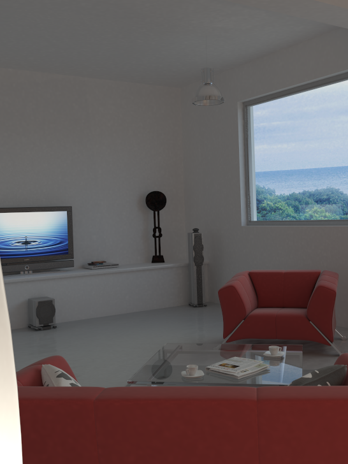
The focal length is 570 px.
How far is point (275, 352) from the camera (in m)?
4.292
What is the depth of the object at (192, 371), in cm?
386.2
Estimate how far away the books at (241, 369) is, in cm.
399.3
